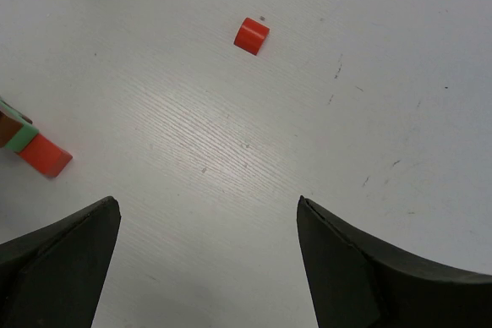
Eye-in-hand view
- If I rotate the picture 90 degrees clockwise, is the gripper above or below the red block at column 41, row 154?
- Below
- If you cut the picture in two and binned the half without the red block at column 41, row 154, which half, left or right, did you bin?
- Right
